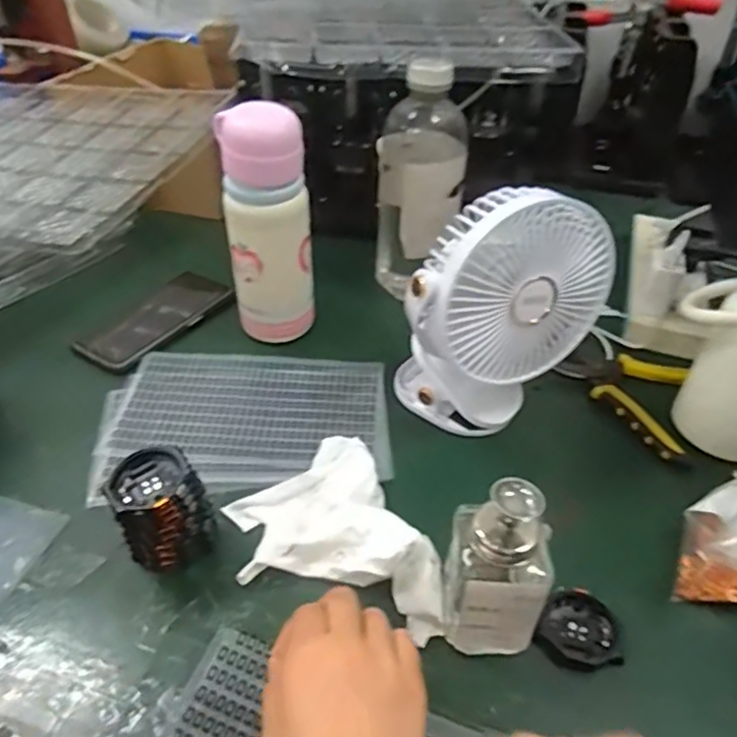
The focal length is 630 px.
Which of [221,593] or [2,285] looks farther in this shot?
[2,285]

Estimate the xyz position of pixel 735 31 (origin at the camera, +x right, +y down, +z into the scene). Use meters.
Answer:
(0.492, -0.452, 0.839)

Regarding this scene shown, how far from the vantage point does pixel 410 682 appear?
0.317 m

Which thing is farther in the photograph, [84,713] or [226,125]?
[226,125]

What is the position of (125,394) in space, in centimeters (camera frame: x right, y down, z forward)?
(-21.6, 2.3, 55.6)

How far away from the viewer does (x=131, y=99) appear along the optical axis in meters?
0.727

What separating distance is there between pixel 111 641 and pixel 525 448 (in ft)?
1.131

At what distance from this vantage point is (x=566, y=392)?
587mm

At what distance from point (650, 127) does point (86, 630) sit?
892 millimetres

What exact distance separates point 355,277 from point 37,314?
36.6 cm

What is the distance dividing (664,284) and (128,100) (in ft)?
2.054

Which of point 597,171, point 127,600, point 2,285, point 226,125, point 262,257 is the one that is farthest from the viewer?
point 597,171

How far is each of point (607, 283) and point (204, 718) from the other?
0.405 metres

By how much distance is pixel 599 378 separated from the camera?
58.4 centimetres

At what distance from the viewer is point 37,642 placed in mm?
388

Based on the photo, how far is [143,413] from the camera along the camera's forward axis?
21.08 inches

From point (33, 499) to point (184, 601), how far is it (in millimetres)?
157

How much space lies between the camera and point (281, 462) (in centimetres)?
50.1

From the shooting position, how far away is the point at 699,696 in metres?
0.378

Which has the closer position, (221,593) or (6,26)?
(221,593)

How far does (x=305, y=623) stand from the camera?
33.1 centimetres

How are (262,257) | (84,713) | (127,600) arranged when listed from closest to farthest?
1. (84,713)
2. (127,600)
3. (262,257)

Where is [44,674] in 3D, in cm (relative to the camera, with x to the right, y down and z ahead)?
(-19.4, 18.3, 37.4)
